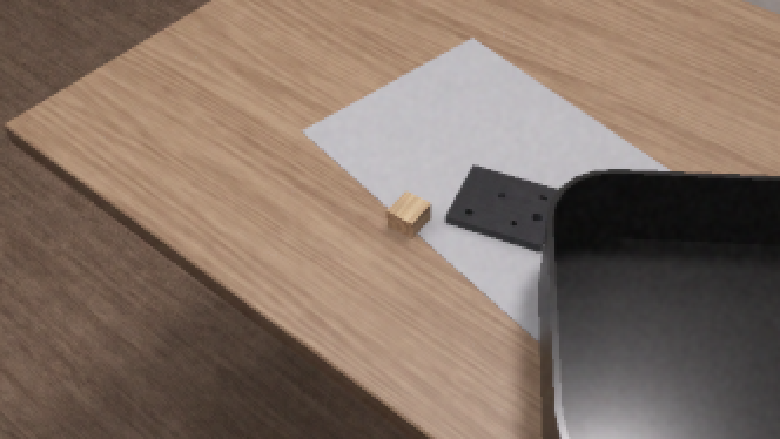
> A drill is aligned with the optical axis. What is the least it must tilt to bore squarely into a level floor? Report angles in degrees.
41°
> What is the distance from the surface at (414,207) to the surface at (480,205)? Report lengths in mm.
64 mm
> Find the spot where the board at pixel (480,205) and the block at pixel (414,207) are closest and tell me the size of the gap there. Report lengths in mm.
14 mm
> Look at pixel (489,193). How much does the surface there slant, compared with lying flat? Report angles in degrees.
1°
